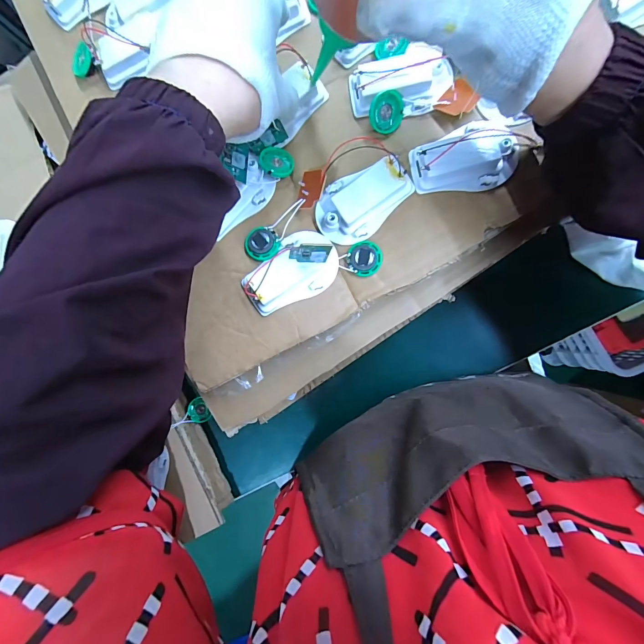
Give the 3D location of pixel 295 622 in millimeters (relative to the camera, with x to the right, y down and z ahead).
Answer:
(-12, 138, 158)

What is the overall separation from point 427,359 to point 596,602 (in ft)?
0.814

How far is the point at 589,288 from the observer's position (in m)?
0.350

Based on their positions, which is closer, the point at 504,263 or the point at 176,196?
the point at 176,196

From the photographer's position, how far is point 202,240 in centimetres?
20.0

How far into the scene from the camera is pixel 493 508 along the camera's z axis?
178mm

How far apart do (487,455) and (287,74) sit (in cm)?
30.7

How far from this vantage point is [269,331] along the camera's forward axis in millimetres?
288

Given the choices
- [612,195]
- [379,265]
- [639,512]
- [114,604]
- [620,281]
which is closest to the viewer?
[114,604]

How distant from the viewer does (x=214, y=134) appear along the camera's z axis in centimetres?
18.6

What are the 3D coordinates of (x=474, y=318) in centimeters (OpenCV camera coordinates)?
(16.2, -0.4, 36.5)

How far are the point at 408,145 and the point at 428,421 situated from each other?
0.215 metres

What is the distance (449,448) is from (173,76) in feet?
0.810

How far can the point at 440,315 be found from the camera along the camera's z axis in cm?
37.1

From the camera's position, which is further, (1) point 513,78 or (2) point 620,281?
(2) point 620,281

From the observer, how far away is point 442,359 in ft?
1.220

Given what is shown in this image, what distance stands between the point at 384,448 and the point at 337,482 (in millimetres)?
37

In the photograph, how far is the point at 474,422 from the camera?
215 mm

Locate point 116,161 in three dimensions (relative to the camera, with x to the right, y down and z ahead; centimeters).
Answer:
(-9.3, -7.3, 15.6)

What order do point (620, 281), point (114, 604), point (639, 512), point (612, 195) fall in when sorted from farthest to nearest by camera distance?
point (620, 281) → point (612, 195) → point (639, 512) → point (114, 604)

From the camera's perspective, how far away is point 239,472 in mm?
394

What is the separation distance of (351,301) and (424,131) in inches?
5.85

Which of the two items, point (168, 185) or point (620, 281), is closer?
point (168, 185)
